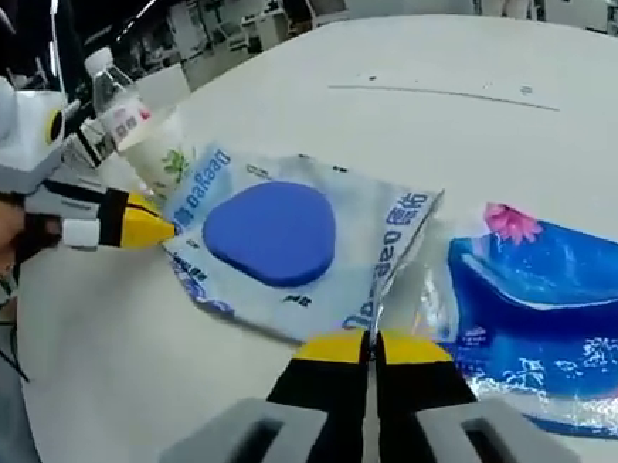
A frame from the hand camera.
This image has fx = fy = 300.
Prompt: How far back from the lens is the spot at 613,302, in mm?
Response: 68

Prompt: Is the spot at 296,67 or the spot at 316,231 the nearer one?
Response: spot at 316,231

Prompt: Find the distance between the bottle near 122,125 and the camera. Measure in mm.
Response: 254

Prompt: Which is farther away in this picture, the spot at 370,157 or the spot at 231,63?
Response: spot at 231,63

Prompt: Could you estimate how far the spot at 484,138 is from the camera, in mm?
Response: 206

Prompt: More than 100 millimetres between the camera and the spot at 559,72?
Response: yes

